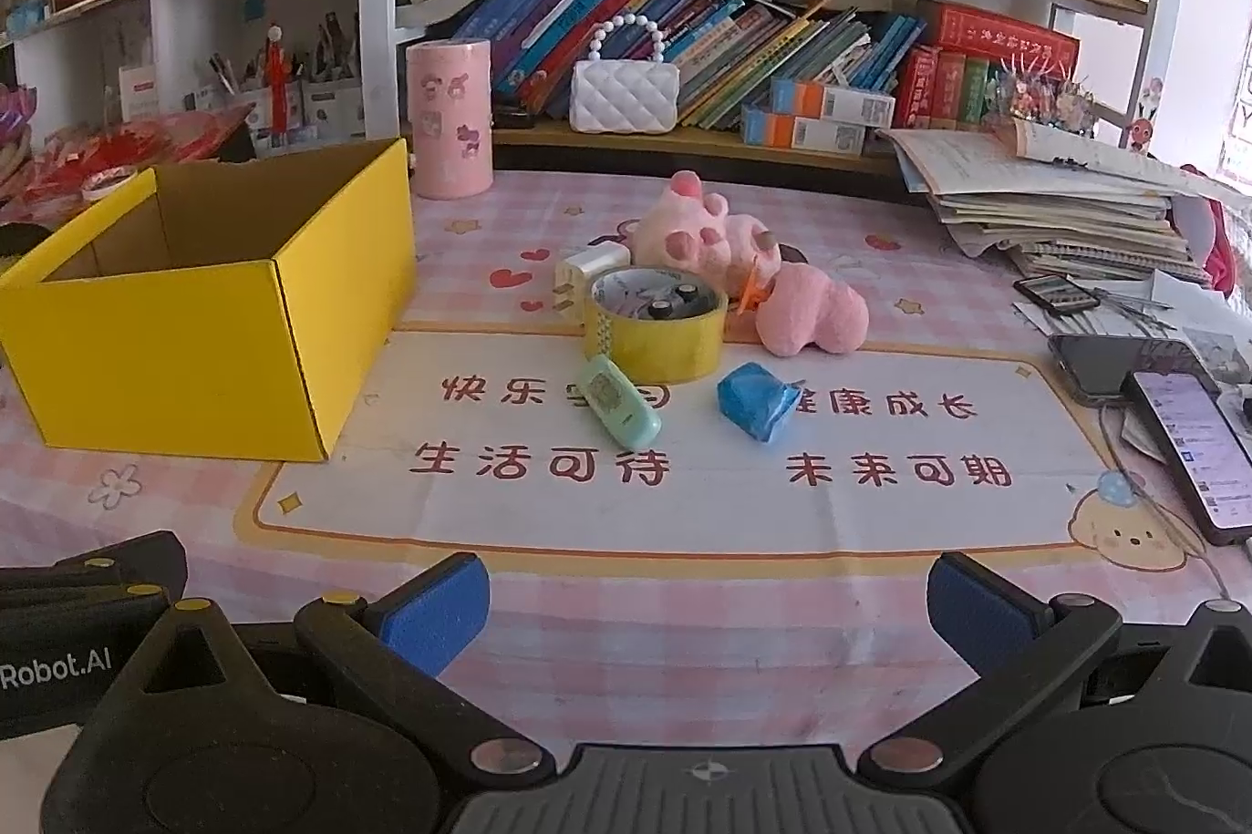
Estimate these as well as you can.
Does the tape roll measure less than 140 mm in width? Reply YES or NO. YES
which direction in depth does the pink plush pig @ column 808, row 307 travel to get to the yellow box @ column 215, row 312: farther from the camera or closer to it? closer
left or right: which way should the yellow box @ column 215, row 312 move to be centred horizontally in the shot? right
Against the yellow box @ column 215, row 312, is the pink plush pig positioned right or left in this shot? right
width of the pink plush pig less than 30 mm? Reply YES or NO. NO
With respect to the yellow box @ column 215, row 312, is the tape roll on the right or the left as seen in the photo? right
